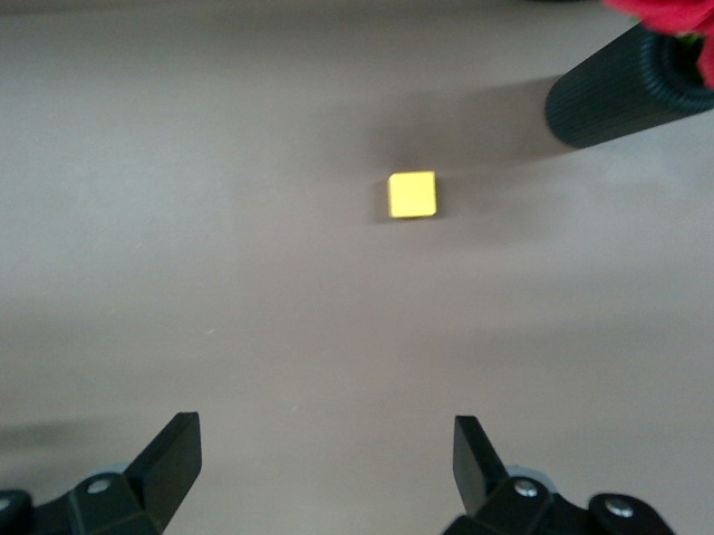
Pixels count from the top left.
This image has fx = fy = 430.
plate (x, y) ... plate not found
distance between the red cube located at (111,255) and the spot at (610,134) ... not in the image
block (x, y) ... (411,195)
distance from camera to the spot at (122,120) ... 537 millimetres
